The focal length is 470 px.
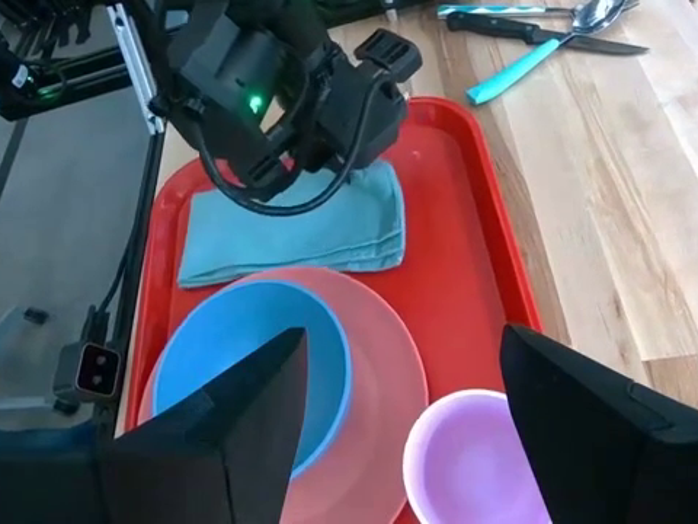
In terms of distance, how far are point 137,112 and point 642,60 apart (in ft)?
6.841

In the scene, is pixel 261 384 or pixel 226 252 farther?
pixel 226 252

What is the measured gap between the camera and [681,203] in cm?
38.5

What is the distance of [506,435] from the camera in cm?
27.8

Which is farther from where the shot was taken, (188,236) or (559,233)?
(188,236)

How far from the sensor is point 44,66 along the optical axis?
0.720m

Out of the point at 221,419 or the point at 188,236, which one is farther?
the point at 188,236

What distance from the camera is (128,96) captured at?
2.161 m

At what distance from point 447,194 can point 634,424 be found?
0.403 meters

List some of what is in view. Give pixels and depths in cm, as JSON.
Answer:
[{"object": "cup", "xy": [476, 466], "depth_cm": 28.3}]

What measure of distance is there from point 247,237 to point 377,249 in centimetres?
13.8

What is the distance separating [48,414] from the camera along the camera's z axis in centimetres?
149.2

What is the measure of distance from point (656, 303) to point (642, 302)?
0.010m

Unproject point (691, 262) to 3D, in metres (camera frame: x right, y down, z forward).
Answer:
(0.270, 0.001, 0.362)

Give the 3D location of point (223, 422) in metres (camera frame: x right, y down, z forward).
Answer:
(-0.017, 0.021, 0.063)

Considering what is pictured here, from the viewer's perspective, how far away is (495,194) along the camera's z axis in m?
0.412

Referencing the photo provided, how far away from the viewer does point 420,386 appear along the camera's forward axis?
0.360 metres

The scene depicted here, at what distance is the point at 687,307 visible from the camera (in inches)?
13.72
